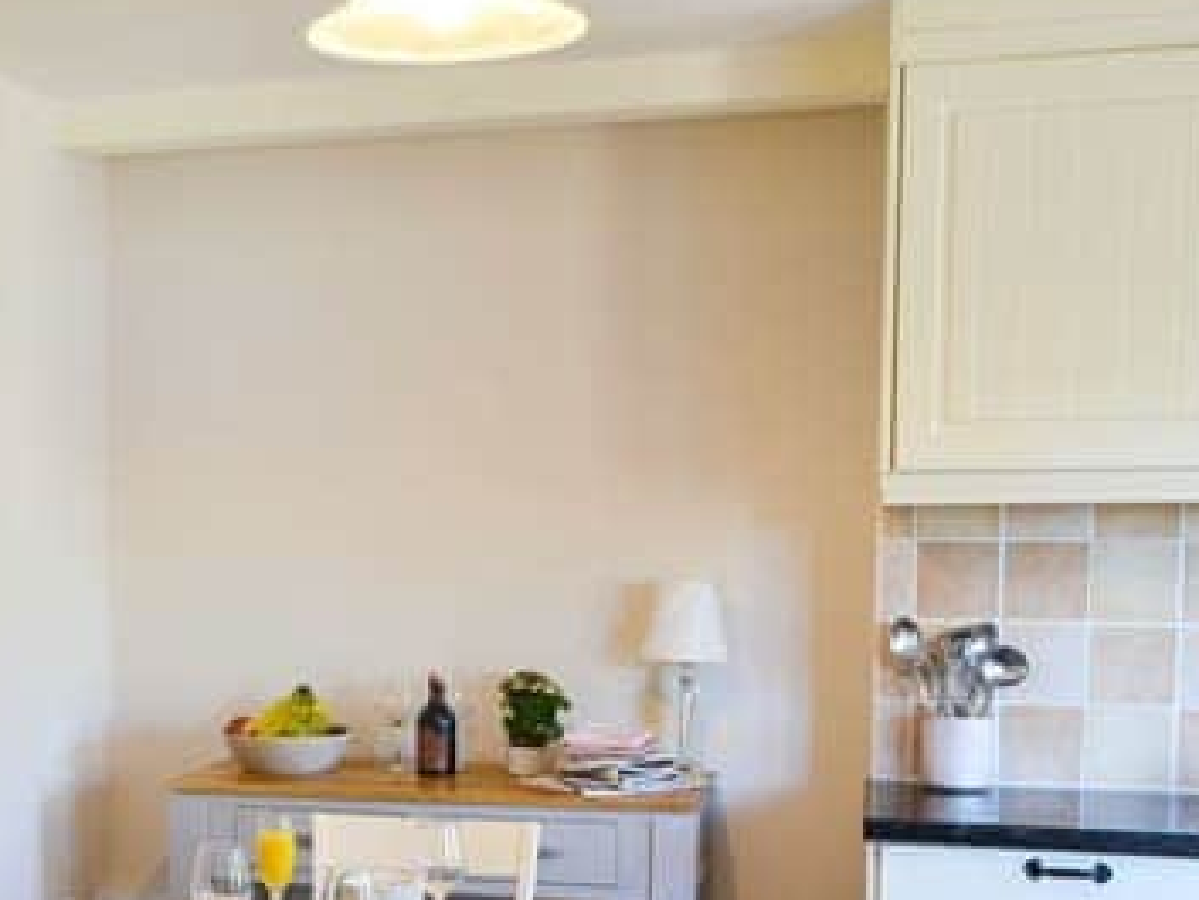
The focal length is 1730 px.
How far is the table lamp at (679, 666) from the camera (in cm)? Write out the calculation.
Edge pixels: (684, 578), (684, 761)
True span ≈ 38.5 cm
Apparent span = 761 − 578 = 183 px
Distance = focal length × true span ÷ apparent span = 1730 × 38.5 ÷ 183 = 364.0 cm
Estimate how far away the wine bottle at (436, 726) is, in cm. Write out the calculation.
Edge pixels: (436, 674), (436, 778)
True span ≈ 22.5 cm
Apparent span = 778 − 674 = 104 px
Distance = focal length × true span ÷ apparent span = 1730 × 22.5 ÷ 104 = 374.3 cm
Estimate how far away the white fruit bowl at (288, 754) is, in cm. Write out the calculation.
Edge pixels: (231, 754), (347, 751)
True span ≈ 24.8 cm
Apparent span = √((347 − 231)² + (754 − 751)²) = 116 px
Distance = focal length × true span ÷ apparent span = 1730 × 24.8 ÷ 116 = 369.9 cm
